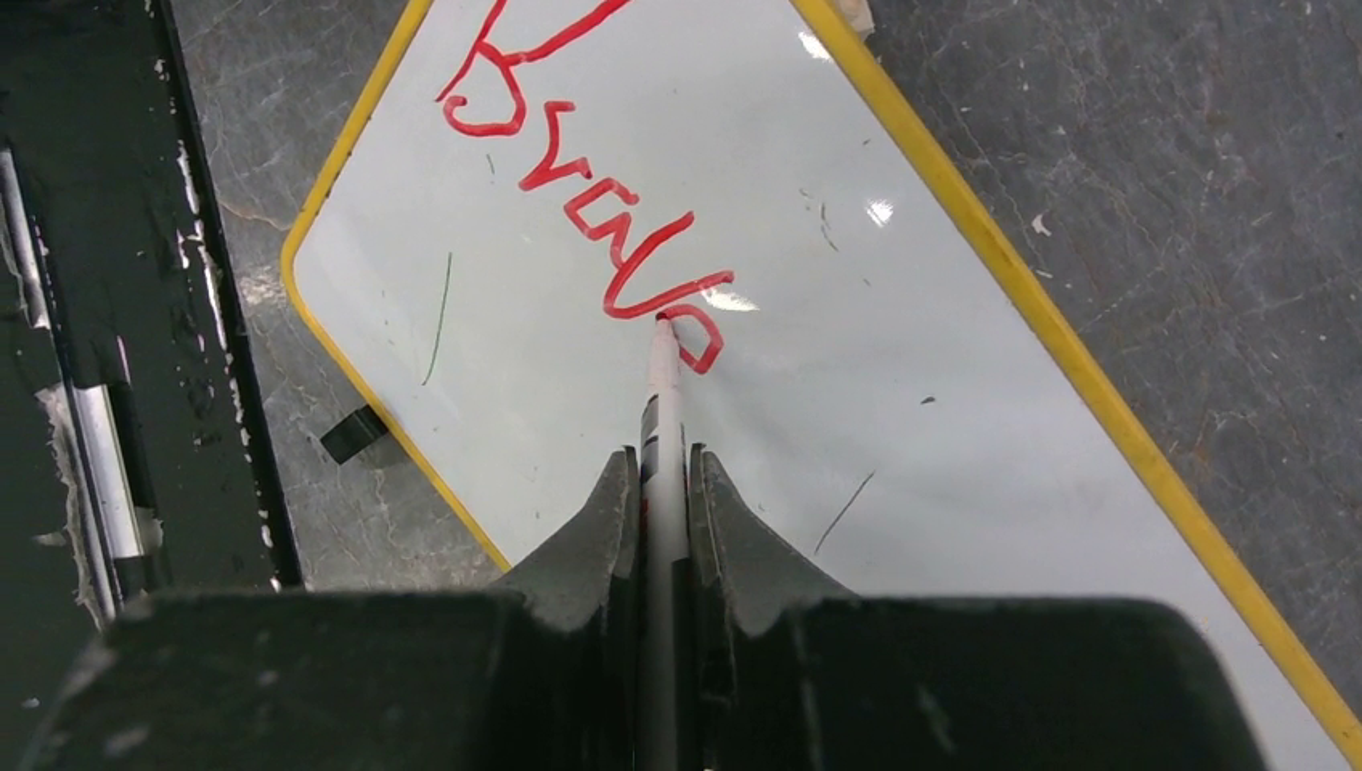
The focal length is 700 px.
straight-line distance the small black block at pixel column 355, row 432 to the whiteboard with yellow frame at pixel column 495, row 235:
106 mm.
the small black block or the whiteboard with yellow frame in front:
The whiteboard with yellow frame.
